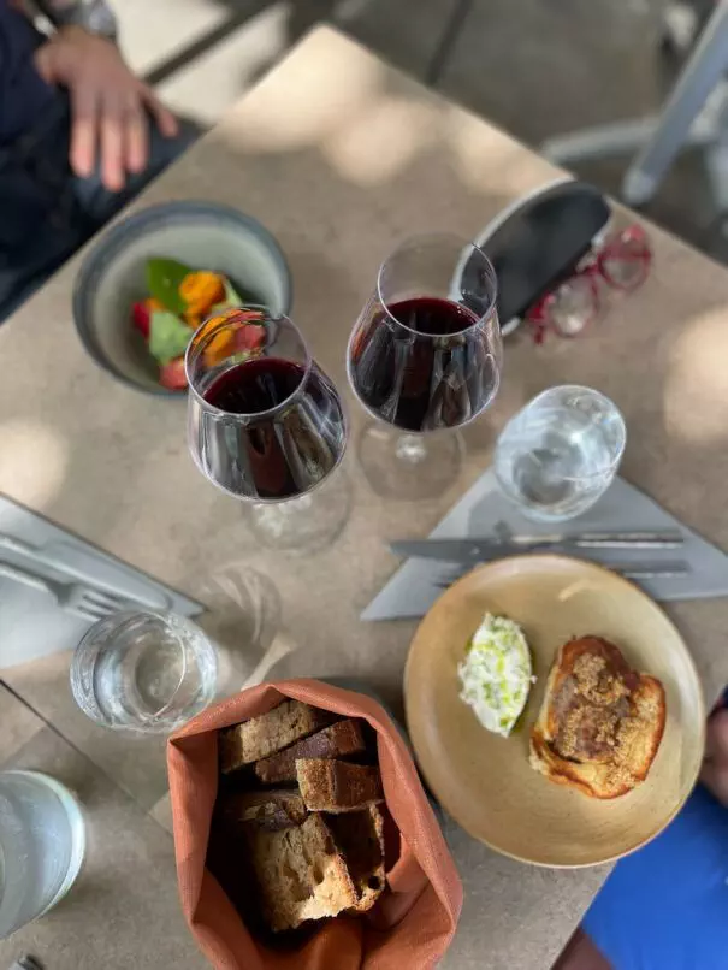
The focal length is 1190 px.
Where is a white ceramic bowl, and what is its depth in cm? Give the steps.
Pixel: (177, 242)
Opposite edges: (76, 324), (264, 228)
Apparent size = √((264 − 76)² + (324 − 228)²) = 211 px
True size ≈ 14.7 cm
Depth = focal length × true size ÷ apparent size = 1190 × 14.7 ÷ 211 = 82.9 cm
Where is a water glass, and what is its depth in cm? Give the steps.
Pixel: (143, 672)
Opposite edges: (71, 676), (217, 666)
Apparent size = √((217 − 71)² + (676 − 666)²) = 146 px
True size ≈ 9.5 cm
Depth = focal length × true size ÷ apparent size = 1190 × 9.5 ÷ 146 = 77.4 cm
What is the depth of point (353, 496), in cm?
82.6
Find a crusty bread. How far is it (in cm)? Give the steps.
Pixel: (597, 721)
Opposite edges: (596, 797), (598, 637)
Apparent size = √((598 − 596)² + (797 − 637)²) = 160 px
True size ≈ 10.1 cm
Depth = focal length × true size ÷ apparent size = 1190 × 10.1 ÷ 160 = 75.1 cm
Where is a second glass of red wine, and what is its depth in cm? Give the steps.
Pixel: (424, 361)
Opposite edges: (402, 496), (445, 236)
Apparent size = √((445 − 402)² + (496 − 236)²) = 264 px
True size ≈ 16.3 cm
Depth = focal length × true size ÷ apparent size = 1190 × 16.3 ÷ 264 = 73.5 cm
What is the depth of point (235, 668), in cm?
78.4
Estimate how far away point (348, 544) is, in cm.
81.1
